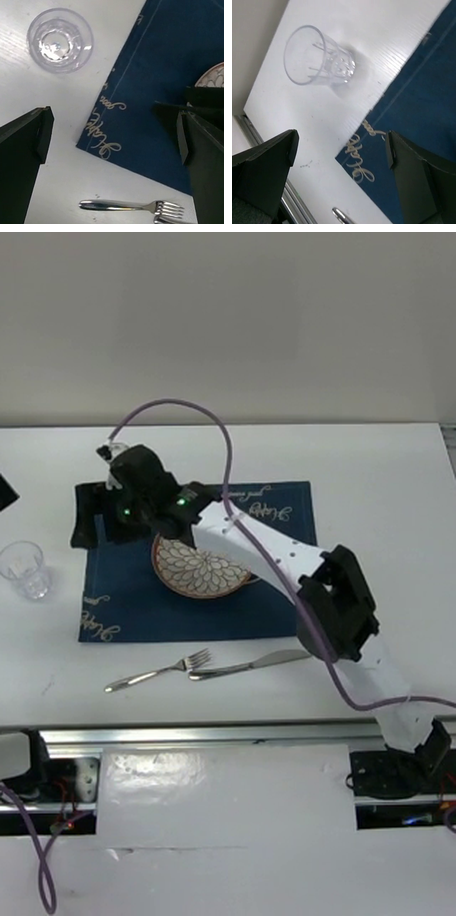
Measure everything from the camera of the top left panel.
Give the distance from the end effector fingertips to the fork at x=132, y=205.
39.3 cm

